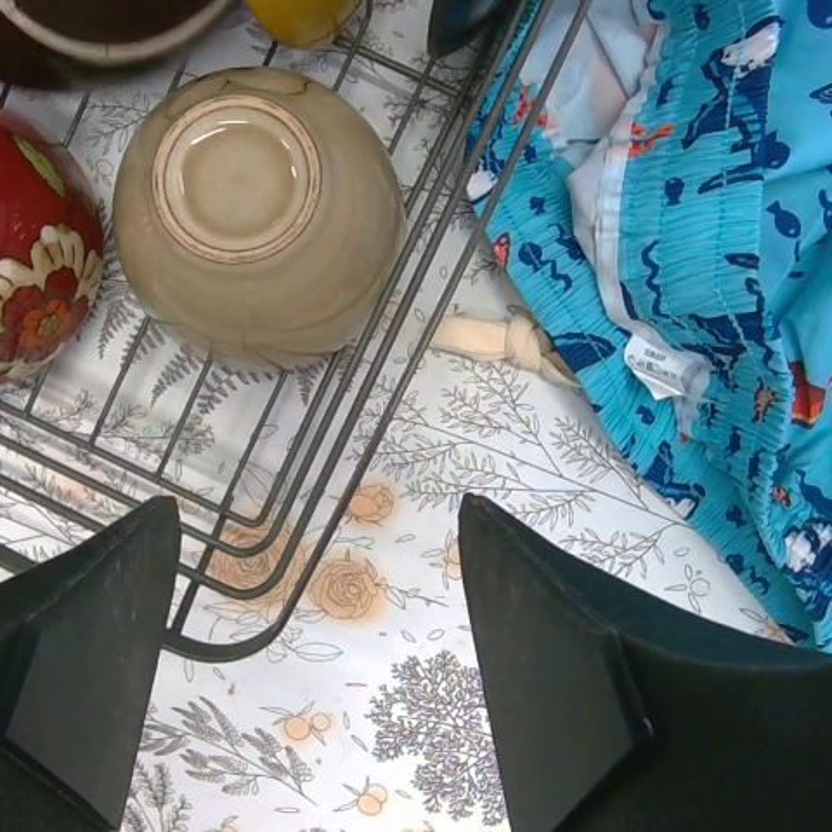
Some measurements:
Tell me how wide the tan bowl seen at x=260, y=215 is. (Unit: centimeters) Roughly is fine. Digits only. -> 10
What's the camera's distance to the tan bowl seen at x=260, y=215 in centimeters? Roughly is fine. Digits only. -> 21
